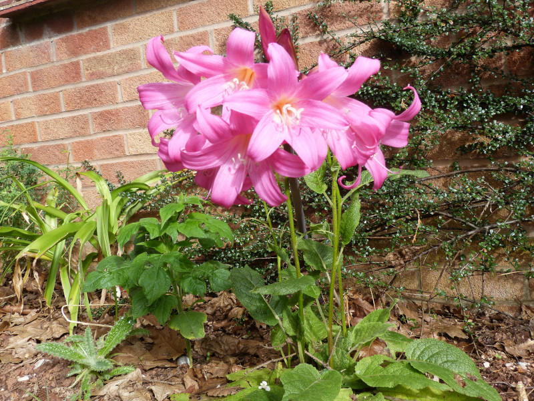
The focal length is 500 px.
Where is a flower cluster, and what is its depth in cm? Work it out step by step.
Location: (264, 115)
Endpoints: (142, 103), (406, 127)
Span in the image = √((406 − 142)² + (127 − 103)²) = 265 px
True span ≈ 29.6 cm
Distance from the camera = focal length × true span / span in the image = 500 × 29.6 / 265 = 55.8 cm
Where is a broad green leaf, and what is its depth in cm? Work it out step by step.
Location: (392, 373)
Endpoints: (356, 365), (448, 386)
Span in the image = √((448 − 356)² + (386 − 365)²) = 94 px
True span ≈ 13.3 cm
Distance from the camera = focal length × true span / span in the image = 500 × 13.3 / 94 = 70.7 cm
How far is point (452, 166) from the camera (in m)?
1.148
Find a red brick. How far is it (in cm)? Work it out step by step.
Location: (129, 169)
Endpoints: (101, 172), (159, 165)
Span in the image = √((159 − 101)² + (172 − 165)²) = 58 px
True span ≈ 17.0 cm
Distance from the camera = focal length × true span / span in the image = 500 × 17.0 / 58 = 146.6 cm
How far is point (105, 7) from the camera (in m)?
1.429
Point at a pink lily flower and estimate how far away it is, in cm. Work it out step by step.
Location: (169, 103)
Endpoints: (161, 36), (172, 170)
Span in the image = √((172 − 161)² + (170 − 36)²) = 134 px
True span ≈ 16.1 cm
Distance from the camera = focal length × true span / span in the image = 500 × 16.1 / 134 = 60.1 cm
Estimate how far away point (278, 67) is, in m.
0.512
